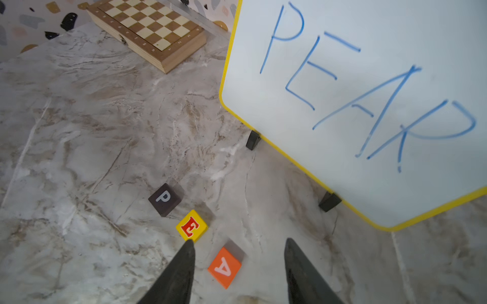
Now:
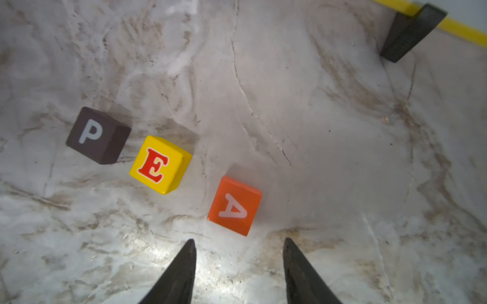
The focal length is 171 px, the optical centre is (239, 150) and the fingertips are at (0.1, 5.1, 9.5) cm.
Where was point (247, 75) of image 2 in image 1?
[250, 193]
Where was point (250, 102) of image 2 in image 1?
[248, 208]
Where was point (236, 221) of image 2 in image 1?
[223, 277]
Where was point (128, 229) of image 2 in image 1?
[155, 262]
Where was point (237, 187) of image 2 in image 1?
[229, 255]
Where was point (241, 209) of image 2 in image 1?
[228, 269]
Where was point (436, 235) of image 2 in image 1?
out of view
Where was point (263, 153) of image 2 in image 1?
[248, 240]
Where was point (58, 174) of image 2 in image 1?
[130, 212]
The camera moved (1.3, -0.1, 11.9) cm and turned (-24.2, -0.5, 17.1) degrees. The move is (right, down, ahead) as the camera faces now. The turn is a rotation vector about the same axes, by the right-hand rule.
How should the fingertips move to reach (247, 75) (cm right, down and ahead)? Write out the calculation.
Match in image 1: (250, 193)
Lens distortion: small, but non-square pixels can throw off triangulation
Depth by eye ≈ 13.3 cm
Right of the camera ≈ 0.6 cm
Down from the camera ≈ -5.4 cm
From the fingertips = (right, down, depth) − fingertips = (0.6, -5.4, 13.3) − (0.1, 5.1, 9.5) = (0.5, -10.5, 3.8) cm
Between the fingers? no
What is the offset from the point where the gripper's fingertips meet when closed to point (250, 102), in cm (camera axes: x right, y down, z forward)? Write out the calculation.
Match in image 1: (248, 208)
Lens distortion: small, but non-square pixels can throw off triangulation
Depth by eye ≈ 13.2 cm
Right of the camera ≈ 0.8 cm
Down from the camera ≈ -3.4 cm
From the fingertips = (right, down, depth) − fingertips = (0.8, -3.4, 13.2) − (0.1, 5.1, 9.5) = (0.7, -8.5, 3.7) cm
Between the fingers? no
